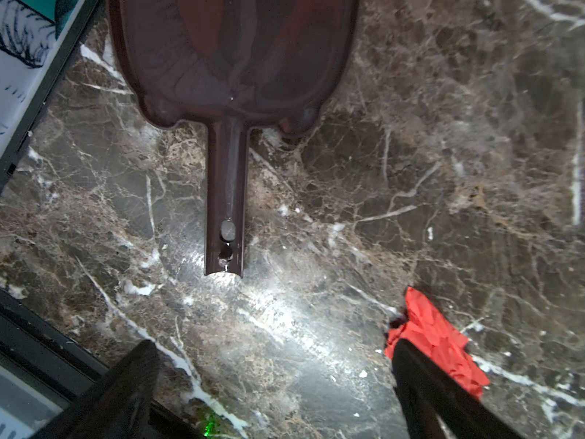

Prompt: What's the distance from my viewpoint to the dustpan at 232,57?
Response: Approximately 7 in.

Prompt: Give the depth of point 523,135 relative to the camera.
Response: Roughly 8 in.

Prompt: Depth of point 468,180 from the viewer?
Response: The depth is 8 in.

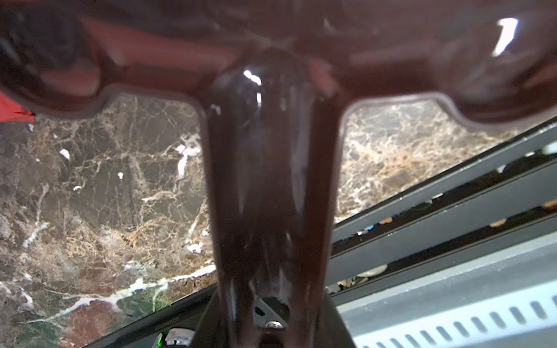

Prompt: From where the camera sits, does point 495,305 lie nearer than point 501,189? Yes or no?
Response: no

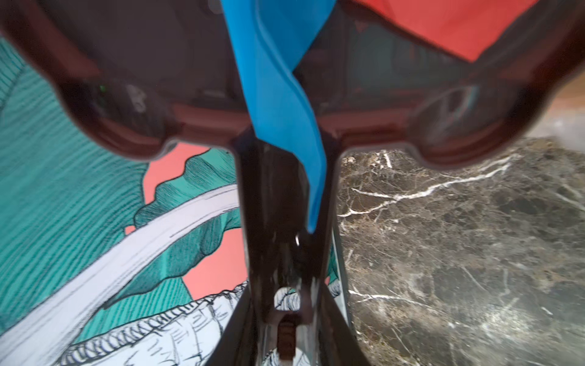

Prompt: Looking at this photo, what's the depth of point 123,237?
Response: Estimated at 11 in.

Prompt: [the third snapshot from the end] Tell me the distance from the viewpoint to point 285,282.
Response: The depth is 8 in.

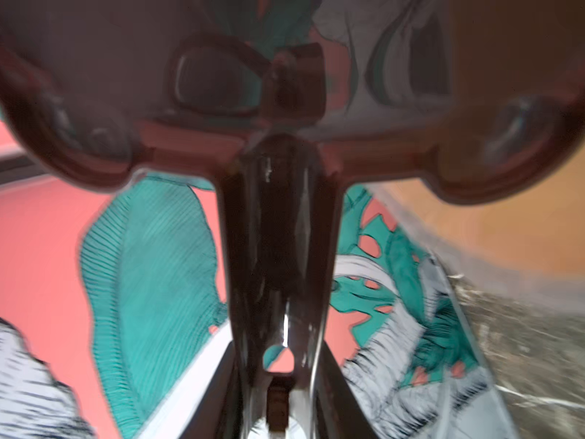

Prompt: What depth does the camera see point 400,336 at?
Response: Roughly 17 in.

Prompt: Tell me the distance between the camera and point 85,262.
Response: Maybe 14 in.

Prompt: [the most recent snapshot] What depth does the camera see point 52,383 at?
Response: It's roughly 12 in from the lens.

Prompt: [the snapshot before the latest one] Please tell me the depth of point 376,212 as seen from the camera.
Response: It's roughly 16 in from the lens.

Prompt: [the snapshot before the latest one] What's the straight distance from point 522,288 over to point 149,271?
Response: 19 in

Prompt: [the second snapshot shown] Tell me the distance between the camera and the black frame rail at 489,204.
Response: 6 in, roughly.

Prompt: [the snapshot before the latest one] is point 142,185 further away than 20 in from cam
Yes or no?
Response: no

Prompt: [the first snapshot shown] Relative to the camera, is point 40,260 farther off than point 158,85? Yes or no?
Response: yes

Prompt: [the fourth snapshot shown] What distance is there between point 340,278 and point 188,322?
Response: Close to 10 in.

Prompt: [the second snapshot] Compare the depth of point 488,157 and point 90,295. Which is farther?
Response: That's point 90,295.

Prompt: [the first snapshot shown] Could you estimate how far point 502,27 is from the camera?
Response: Close to 7 in.

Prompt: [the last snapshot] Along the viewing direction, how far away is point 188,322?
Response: Somewhere near 14 in.

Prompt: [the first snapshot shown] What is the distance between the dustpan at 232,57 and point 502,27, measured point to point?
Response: Roughly 7 in.

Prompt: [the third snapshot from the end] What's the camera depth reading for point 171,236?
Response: Estimated at 8 in.

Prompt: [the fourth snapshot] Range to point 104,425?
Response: Close to 12 in.

